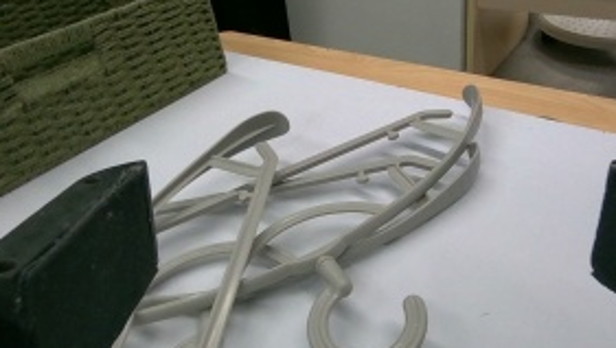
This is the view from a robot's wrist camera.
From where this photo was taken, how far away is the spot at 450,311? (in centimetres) It's 27.8 centimetres away.
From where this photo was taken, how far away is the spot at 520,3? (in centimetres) It's 136.1 centimetres away.
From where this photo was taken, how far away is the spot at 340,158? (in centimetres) It's 41.6 centimetres away.
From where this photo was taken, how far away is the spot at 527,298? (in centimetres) It's 27.6 centimetres away.
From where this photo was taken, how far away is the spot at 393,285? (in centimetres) It's 30.0 centimetres away.
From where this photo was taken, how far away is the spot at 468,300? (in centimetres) It's 28.1 centimetres away.
